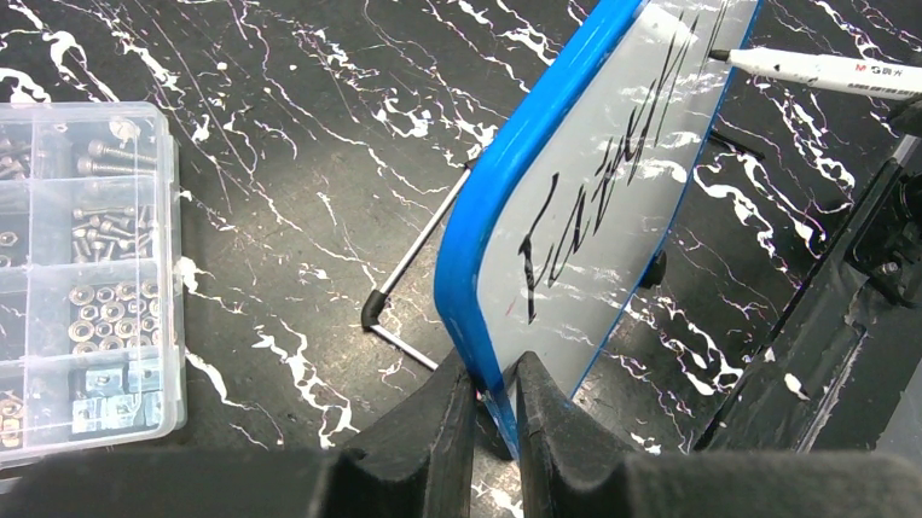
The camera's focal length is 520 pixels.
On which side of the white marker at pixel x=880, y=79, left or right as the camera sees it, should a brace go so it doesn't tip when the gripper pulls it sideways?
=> left
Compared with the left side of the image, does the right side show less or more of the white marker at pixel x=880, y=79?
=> more
